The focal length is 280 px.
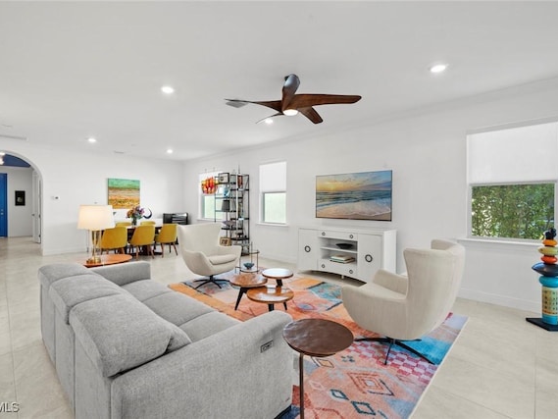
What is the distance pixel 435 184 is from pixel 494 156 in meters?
0.72

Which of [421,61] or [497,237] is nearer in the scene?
[421,61]

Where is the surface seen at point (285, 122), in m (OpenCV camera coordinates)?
(0.10, -1.48, 4.71)

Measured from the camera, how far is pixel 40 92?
3.32 metres

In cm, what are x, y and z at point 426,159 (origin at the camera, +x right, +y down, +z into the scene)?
(210, -72, 411)

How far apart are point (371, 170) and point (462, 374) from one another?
10.3 ft

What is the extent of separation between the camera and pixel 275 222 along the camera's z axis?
6332 mm

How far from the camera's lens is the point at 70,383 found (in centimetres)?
157

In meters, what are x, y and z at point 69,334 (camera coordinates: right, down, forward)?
(-1.21, 0.72, 1.53)

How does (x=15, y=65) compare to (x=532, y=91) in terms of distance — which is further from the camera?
(x=532, y=91)

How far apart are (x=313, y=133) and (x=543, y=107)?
10.3 feet

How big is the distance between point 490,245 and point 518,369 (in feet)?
5.91

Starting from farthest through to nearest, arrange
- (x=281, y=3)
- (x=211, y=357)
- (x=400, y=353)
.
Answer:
(x=400, y=353)
(x=281, y=3)
(x=211, y=357)

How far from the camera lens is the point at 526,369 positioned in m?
2.24

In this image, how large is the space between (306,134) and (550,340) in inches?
170

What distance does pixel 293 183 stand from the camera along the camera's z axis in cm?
579

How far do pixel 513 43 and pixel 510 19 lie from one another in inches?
17.0

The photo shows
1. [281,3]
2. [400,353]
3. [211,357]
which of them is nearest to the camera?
[211,357]

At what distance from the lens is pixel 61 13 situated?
1952 millimetres

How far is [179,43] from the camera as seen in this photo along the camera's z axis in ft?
7.79

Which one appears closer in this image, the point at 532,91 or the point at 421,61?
the point at 421,61

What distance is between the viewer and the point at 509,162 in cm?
358

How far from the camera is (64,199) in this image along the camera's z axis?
21.8 ft
